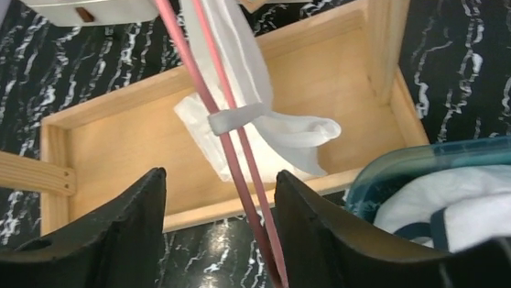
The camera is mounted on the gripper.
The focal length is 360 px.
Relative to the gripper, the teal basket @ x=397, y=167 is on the right.
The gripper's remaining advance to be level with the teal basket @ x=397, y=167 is 14.5 cm.
